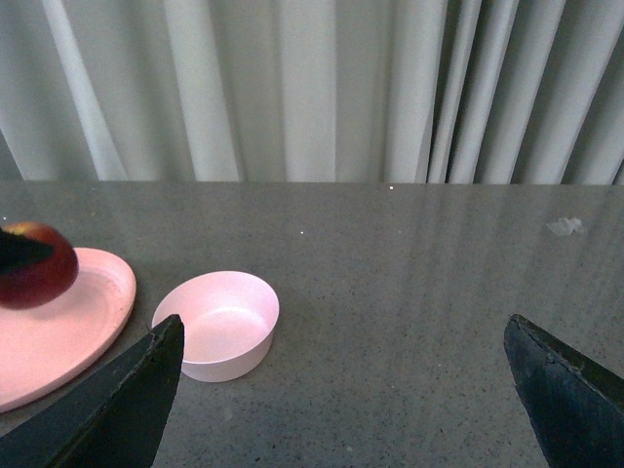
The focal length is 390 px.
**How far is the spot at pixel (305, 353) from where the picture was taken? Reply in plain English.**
The spot at pixel (305, 353) has a depth from the camera of 38.9 cm.

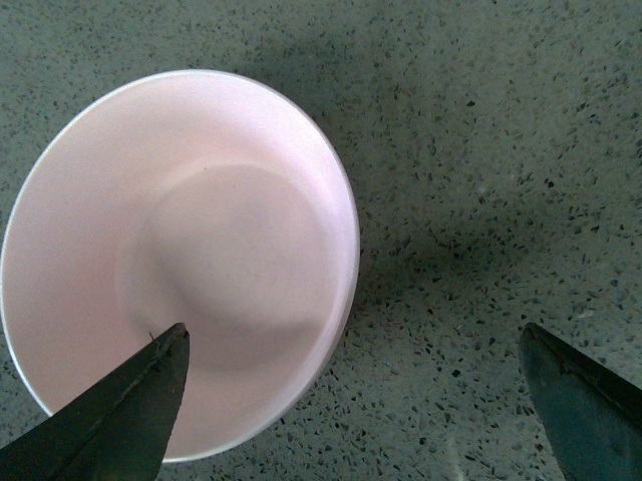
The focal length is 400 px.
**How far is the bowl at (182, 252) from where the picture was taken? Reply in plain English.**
The bowl at (182, 252) has a depth from the camera of 16.7 cm.

